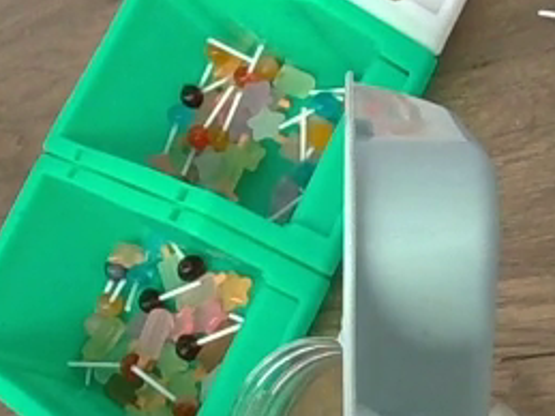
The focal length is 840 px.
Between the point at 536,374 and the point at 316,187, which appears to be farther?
the point at 316,187

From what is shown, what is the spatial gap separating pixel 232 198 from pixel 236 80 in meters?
0.073

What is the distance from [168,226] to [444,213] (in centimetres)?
29.4

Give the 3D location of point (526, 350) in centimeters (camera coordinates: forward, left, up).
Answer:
(34.8, -10.7, -6.1)

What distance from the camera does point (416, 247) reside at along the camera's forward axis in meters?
0.116

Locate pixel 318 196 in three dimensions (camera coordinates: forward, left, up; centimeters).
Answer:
(39.4, -2.0, 0.5)

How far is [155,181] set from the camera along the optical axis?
0.409 metres

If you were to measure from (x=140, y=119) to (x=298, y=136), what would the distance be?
0.097 meters

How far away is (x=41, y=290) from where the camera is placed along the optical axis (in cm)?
48.4

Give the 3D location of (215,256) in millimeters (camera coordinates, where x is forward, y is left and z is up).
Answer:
(449, 32, -26)

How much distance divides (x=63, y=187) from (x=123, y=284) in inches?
2.63

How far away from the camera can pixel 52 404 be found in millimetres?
411

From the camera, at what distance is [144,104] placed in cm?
50.2

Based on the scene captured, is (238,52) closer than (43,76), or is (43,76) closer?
(238,52)

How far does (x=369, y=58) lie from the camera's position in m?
0.420

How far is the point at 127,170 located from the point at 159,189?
0.028 m

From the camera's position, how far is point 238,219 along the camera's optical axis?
38.4cm

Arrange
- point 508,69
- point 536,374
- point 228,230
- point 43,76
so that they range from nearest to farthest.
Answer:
1. point 536,374
2. point 228,230
3. point 508,69
4. point 43,76

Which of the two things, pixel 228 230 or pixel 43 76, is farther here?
pixel 43 76

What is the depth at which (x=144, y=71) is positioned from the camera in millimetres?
497

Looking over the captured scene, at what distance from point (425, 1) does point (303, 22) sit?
6.2cm

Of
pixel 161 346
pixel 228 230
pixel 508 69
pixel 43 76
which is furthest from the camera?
pixel 43 76

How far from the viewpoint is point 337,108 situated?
1.505 ft
